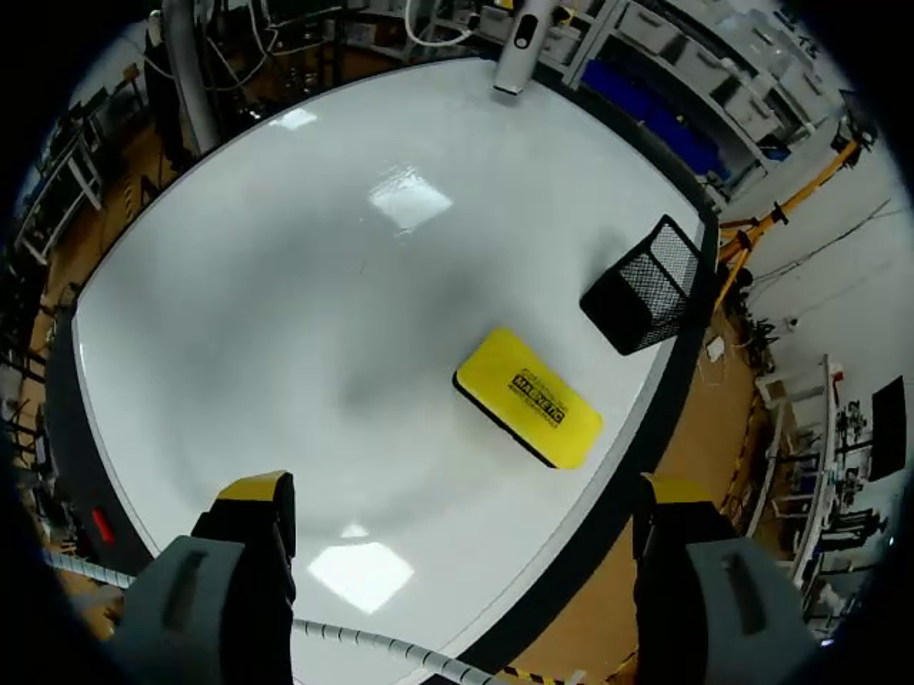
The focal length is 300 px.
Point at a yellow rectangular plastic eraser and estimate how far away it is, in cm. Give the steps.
Pixel: (503, 378)
Endpoints: (505, 430), (558, 375)
Size in the image = sqrt((558 - 505)**2 + (430 - 375)**2) = 76 px
Real size ~ 5.3 cm
Depth = focal length * real size / size in the image = 300 * 5.3 / 76 = 20.9 cm
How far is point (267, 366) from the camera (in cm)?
18.7
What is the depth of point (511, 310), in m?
0.243
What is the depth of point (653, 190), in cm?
37.5
